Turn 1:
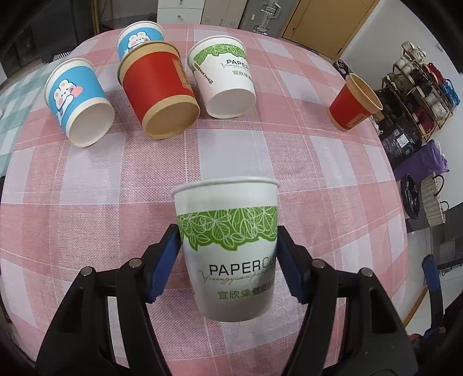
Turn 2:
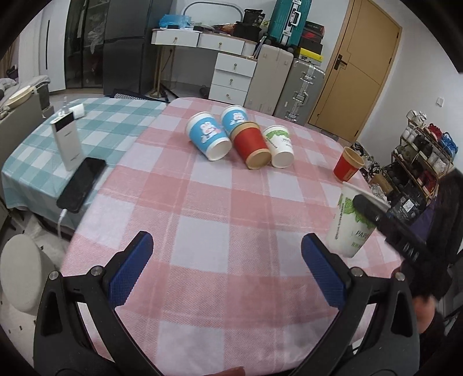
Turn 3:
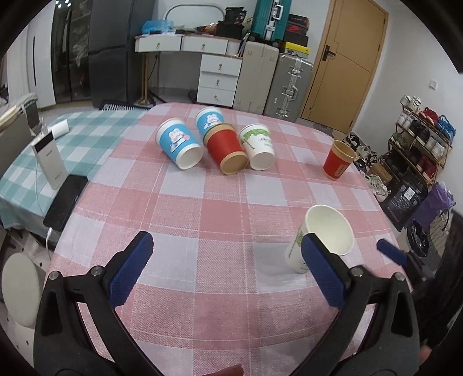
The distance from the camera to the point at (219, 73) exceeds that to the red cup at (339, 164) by 1017 mm.
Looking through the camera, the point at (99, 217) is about 221 mm away.
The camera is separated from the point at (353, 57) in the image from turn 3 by 1441 mm.
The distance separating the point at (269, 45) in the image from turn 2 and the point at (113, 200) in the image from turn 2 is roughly 1637 mm.
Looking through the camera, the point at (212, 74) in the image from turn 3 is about 1383 mm away.
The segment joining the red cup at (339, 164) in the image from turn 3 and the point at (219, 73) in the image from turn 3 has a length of 1414 mm.
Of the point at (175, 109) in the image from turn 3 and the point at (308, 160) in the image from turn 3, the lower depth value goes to the point at (308, 160) in the image from turn 3.
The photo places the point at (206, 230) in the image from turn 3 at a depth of 248 mm.
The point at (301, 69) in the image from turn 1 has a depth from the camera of 299 mm.
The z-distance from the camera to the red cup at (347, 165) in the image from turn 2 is 386 mm.
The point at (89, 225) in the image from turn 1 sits 121 mm from the camera.
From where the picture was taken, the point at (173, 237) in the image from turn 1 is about 98 mm away.
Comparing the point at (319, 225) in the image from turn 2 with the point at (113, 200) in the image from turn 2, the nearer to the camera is the point at (113, 200) in the image from turn 2.
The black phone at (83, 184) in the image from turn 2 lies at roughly 317 mm from the camera.
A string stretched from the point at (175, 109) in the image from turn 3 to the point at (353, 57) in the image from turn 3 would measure 2465 mm.
